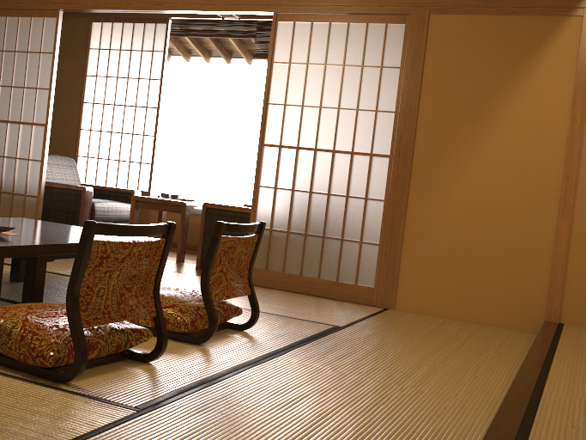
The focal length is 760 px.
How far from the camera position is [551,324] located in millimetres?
4574

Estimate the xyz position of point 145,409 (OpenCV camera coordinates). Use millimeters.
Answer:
(-454, 581, 2329)

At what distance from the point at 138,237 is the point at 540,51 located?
8.79 ft

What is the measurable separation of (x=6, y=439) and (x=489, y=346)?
282 centimetres

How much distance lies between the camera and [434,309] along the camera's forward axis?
4951mm

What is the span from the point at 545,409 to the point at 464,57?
2.86 m

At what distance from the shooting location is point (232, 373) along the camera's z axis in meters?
2.89

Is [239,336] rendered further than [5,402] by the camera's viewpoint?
Yes

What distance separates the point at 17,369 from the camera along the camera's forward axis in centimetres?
257

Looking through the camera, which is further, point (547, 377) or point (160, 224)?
point (547, 377)

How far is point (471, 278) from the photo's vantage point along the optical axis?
16.0ft

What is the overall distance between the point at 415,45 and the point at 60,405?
11.6 ft

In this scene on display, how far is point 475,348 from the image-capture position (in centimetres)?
403

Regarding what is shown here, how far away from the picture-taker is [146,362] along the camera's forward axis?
287 cm

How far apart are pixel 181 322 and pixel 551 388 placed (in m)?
1.50

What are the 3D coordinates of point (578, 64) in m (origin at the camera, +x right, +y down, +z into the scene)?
(1.71, -0.93, 4.63)

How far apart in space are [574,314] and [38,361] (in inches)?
131

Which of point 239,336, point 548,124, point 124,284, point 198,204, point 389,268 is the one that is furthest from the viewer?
point 198,204

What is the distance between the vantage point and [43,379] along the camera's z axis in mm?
2508

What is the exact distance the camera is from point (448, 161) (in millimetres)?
4918

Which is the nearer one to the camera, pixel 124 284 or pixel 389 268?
pixel 124 284

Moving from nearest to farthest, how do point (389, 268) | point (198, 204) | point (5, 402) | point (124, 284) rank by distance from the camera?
point (5, 402) → point (124, 284) → point (389, 268) → point (198, 204)

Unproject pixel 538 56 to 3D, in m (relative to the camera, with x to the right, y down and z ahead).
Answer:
(1.50, -1.00, 4.72)
